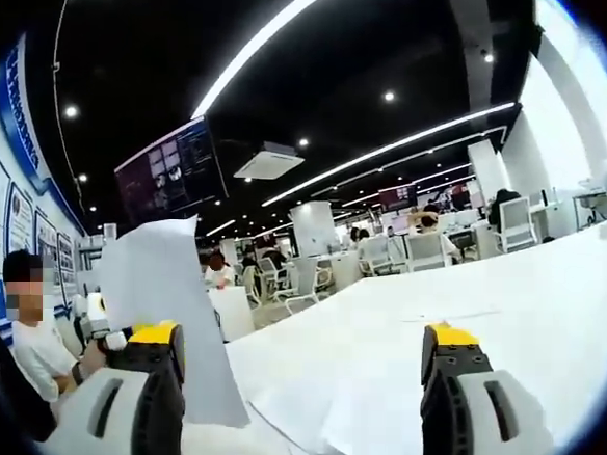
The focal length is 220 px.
Q1. the camera and pixel column 344, row 206 more than 800 cm apart? Answer yes or no.
A1. no

Q2. How far is pixel column 139, row 165 from where the picture was taken?
A2. 79 cm

Q3. Which one is closer up, pixel column 470, row 279 or pixel column 316, row 197?
A3. pixel column 470, row 279

Q4. Quick one: depth of pixel column 176, row 252?
A4. 25 cm

Q5. what depth is pixel column 198, row 72 at
A5. 173 cm

Q6. Estimate depth: pixel column 422, row 172.
A6. 547 cm

